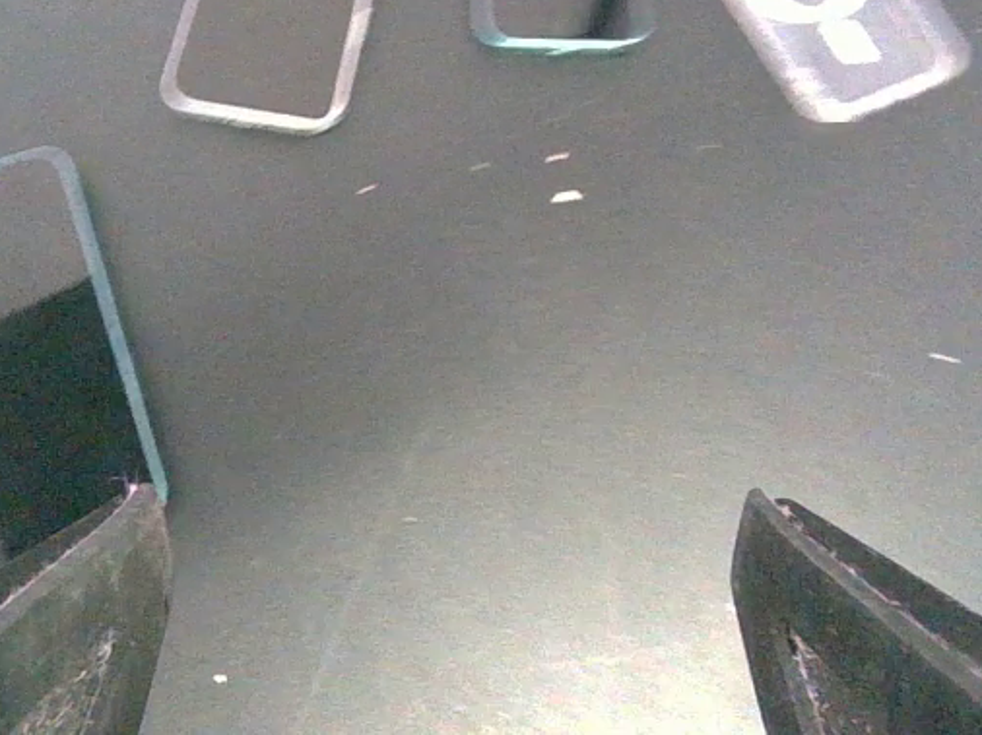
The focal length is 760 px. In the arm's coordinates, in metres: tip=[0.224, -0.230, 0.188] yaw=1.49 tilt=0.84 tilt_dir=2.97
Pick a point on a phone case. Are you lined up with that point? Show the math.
Phone case: at (847, 26)
Spot straight below the gripper: (401, 566)
Offset right in the image: about 0.195 m
Offset up in the image: about 0.230 m
Image right, in the arm's axes = (cos(yaw), sin(yaw)) = (cos(1.49), sin(1.49)) = (0.081, 0.997)
Image up, in the arm's axes = (-sin(yaw), cos(yaw)) = (-0.997, 0.081)
Move = offset right * image right + offset up * image up = 0.195 * (0.081, 0.997) + 0.230 * (-0.997, 0.081) = (-0.214, 0.213) m
Goal = tip + move = (0.224, -0.230) + (-0.214, 0.213) = (0.010, -0.017) m
Length of the move = sqrt((-0.214)^2 + 0.213^2) = 0.302 m
Lined up (within 0.02 m)? 0.302 >= 0.02, so no
